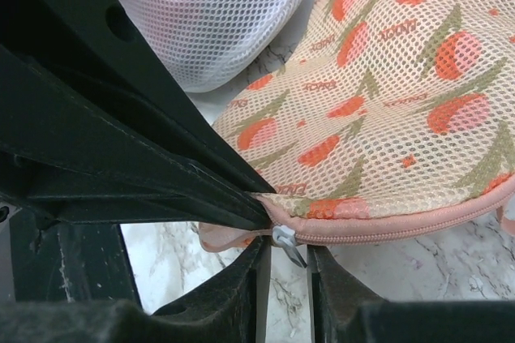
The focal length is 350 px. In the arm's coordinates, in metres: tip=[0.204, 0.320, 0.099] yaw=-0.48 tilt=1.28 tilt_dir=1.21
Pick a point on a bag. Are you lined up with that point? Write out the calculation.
Bag: pixel (390, 133)
Spot straight below the gripper: (340, 273)
Offset right in the picture: about 0.048 m
Offset up in the picture: about 0.038 m
Picture right, in the arm's axes = (cos(yaw), sin(yaw)) = (cos(-0.48), sin(-0.48)) = (0.887, -0.462)
Picture up, in the arm's axes = (-sin(yaw), cos(yaw)) = (0.462, 0.887)
Move = offset right * picture right + offset up * picture up = 0.048 * (0.887, -0.462) + 0.038 * (0.462, 0.887) = (0.060, 0.012) m
New position = tip + move = (0.204, 0.320) + (0.060, 0.012) = (0.264, 0.332) m
Distance to move = sqrt(0.060^2 + 0.012^2) = 0.061 m
Lined up (within 0.02 m)? 0.061 >= 0.02, so no
